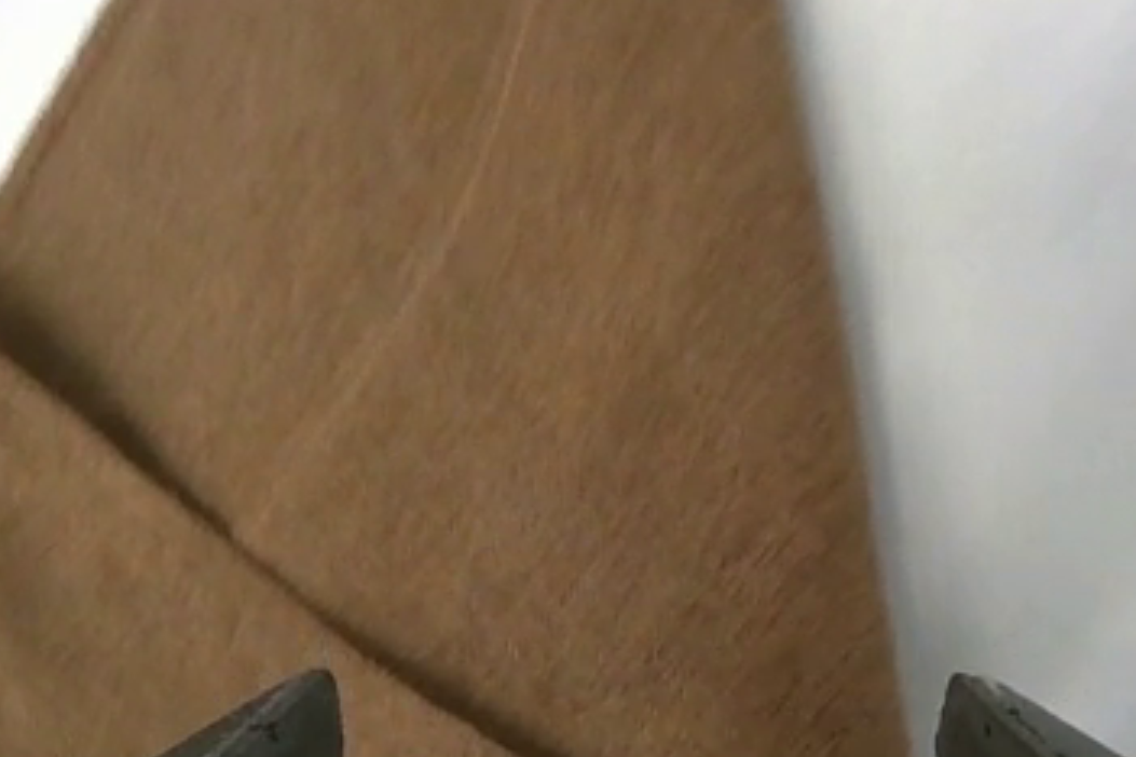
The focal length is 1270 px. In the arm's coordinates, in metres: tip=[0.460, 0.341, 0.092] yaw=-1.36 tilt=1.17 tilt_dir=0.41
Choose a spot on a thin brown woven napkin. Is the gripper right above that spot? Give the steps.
Thin brown woven napkin: at (380, 334)
Where the gripper would land: (799, 720)
Offset right in the picture ≈ -0.091 m
Offset up in the picture ≈ 0.085 m
Picture right, in the arm's axes = (cos(yaw), sin(yaw)) = (cos(-1.36), sin(-1.36)) = (0.209, -0.978)
Picture up, in the arm's axes = (-sin(yaw), cos(yaw)) = (0.978, 0.209)
Move = offset right * picture right + offset up * picture up = -0.091 * (0.209, -0.978) + 0.085 * (0.978, 0.209) = (0.064, 0.107) m
Target = tip + move = (0.460, 0.341) + (0.064, 0.107) = (0.524, 0.448) m
Distance to move = sqrt(0.064^2 + 0.107^2) = 0.125 m
Lined up (within 0.02 m)? 0.125 >= 0.02, so no
